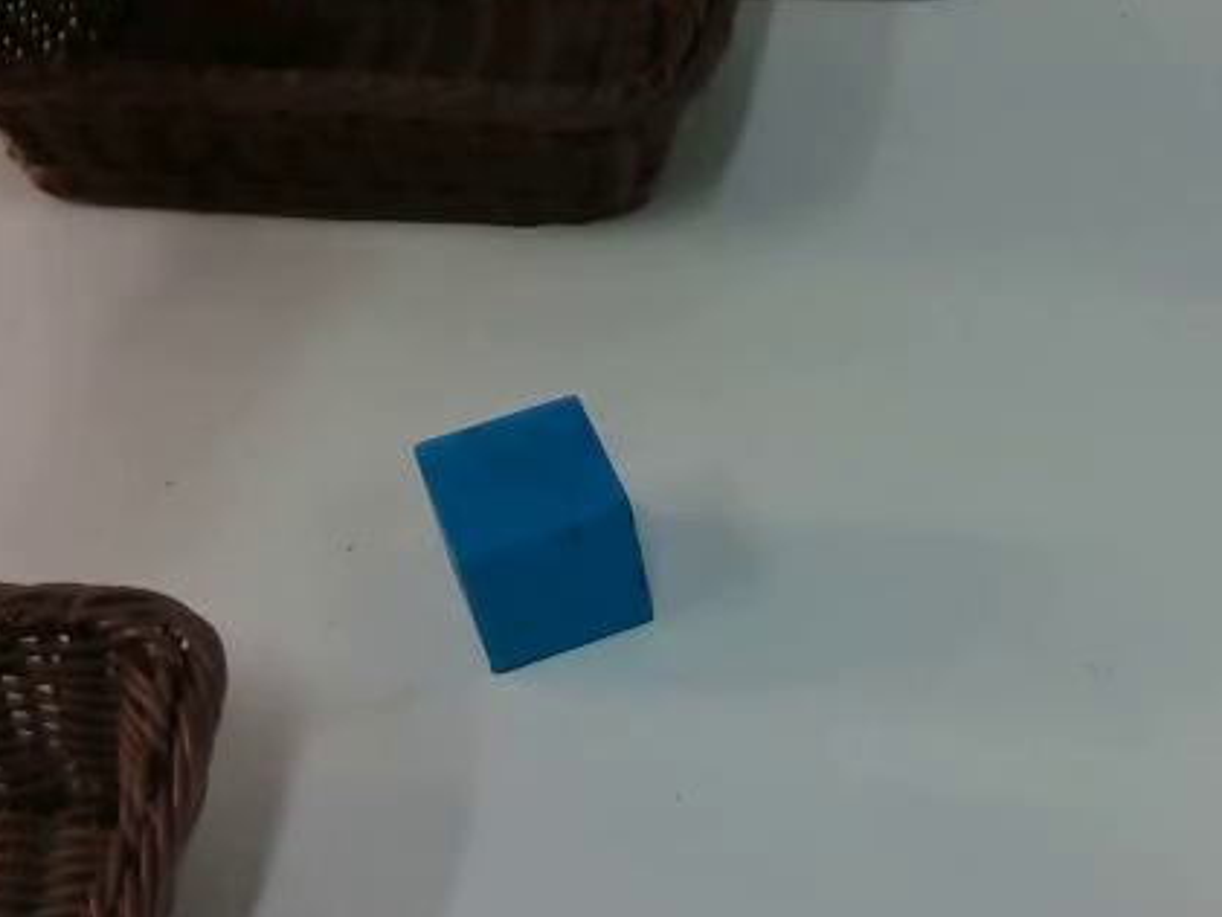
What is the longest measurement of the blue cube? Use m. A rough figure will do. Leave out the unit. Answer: 0.07
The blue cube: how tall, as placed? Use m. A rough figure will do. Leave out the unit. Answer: 0.05
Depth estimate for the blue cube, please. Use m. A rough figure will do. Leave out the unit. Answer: 0.47
